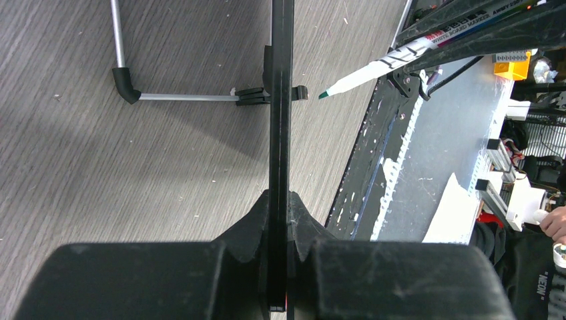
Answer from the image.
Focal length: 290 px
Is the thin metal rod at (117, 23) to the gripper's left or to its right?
Left.

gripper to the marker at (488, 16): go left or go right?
Right.

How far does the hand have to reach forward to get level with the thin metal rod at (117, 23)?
12.1 centimeters.

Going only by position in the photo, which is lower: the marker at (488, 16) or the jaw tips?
The jaw tips.

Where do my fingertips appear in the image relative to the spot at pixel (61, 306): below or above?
Above.

